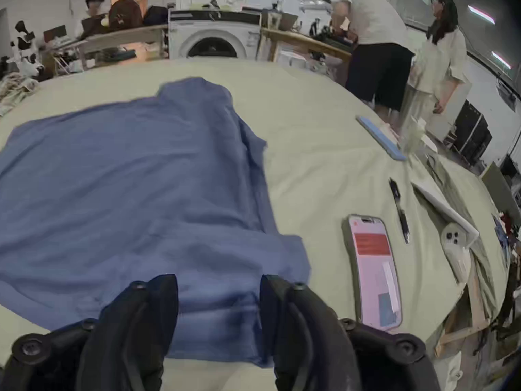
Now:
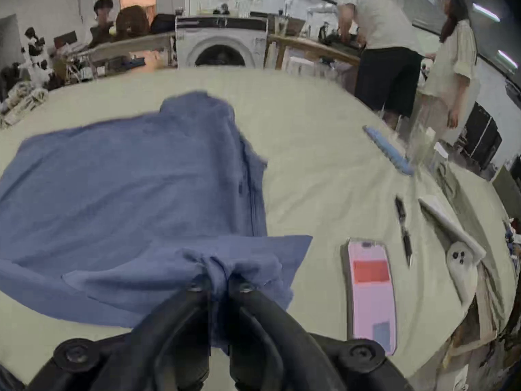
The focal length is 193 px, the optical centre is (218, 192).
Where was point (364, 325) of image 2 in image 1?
[370, 294]
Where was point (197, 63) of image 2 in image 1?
[189, 54]
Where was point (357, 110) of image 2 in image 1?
[349, 101]
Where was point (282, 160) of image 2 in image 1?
[280, 143]
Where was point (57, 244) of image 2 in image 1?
[51, 225]
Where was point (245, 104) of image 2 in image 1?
[240, 91]
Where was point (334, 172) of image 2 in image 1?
[330, 154]
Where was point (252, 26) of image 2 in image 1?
[246, 19]
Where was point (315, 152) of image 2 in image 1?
[311, 136]
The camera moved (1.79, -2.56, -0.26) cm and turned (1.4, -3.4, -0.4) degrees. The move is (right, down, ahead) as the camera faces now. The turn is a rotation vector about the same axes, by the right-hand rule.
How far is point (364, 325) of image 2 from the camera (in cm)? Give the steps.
Same point in image 1: (370, 294)
Lens distortion: too large to triangulate
Estimated depth: about 14.8 cm
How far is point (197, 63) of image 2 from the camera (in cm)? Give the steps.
Same point in image 1: (189, 54)
Lens distortion: too large to triangulate
Estimated depth: about 112.7 cm
